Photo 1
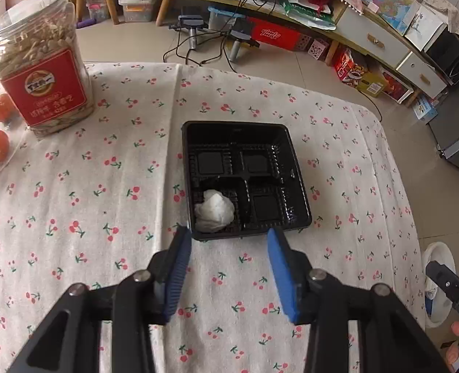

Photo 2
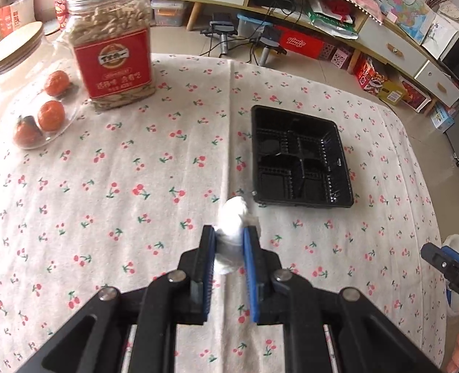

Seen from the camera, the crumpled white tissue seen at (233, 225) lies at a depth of 11.9 cm.
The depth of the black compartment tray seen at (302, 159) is 23.1 cm.
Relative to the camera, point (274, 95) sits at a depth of 30.3 cm.
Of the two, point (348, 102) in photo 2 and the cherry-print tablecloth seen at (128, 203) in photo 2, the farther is point (348, 102) in photo 2.
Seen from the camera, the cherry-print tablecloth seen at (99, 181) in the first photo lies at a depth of 19.4 cm.
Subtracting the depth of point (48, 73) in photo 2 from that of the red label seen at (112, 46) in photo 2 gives -7.8 cm.
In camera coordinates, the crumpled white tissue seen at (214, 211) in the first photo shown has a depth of 19.3 cm.
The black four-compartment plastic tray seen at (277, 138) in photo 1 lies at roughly 24.7 cm from the camera.
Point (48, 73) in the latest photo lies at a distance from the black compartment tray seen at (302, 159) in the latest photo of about 41.3 cm.
